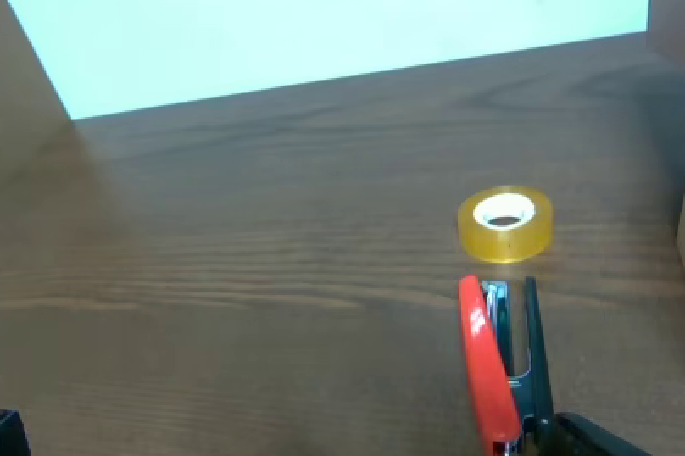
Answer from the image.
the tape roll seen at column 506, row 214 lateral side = Right.
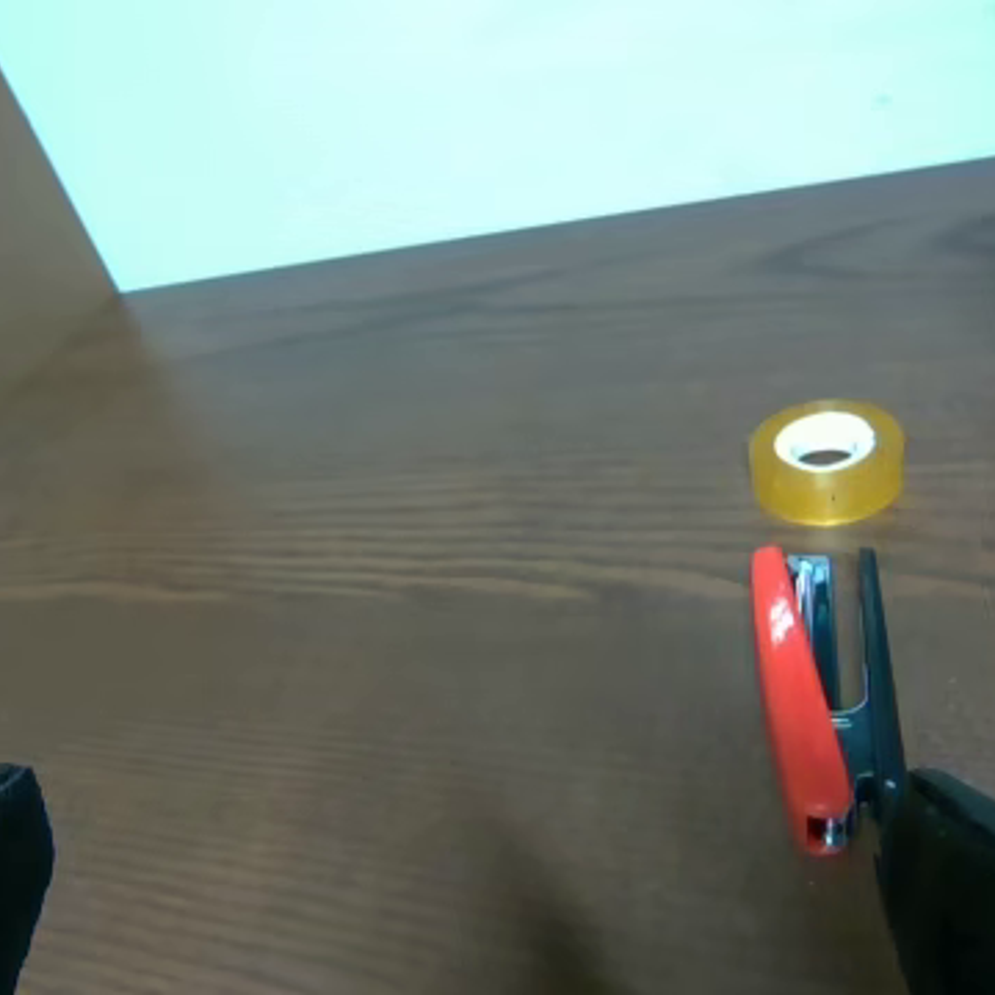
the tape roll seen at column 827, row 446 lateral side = Right.
